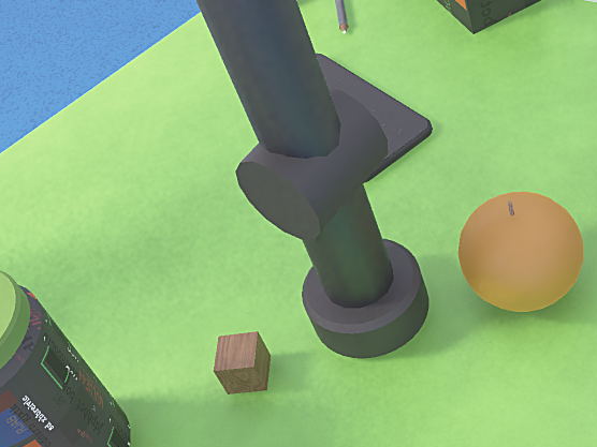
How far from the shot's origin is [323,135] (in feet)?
1.678

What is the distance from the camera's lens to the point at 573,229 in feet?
1.901

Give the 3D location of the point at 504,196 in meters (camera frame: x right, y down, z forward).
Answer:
(0.124, -0.016, 0.594)

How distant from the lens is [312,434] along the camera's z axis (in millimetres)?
596

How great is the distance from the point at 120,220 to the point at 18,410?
0.273 m

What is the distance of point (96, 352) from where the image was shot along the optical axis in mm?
694

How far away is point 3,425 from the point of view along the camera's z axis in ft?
1.747

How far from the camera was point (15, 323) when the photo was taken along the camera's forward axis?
52.1 cm

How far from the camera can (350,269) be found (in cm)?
58.1

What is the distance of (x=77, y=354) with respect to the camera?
586mm

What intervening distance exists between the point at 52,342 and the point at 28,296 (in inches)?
1.21

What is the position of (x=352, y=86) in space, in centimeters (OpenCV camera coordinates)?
(4.4, -11.3, 79.8)

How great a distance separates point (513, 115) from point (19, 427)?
0.419 metres
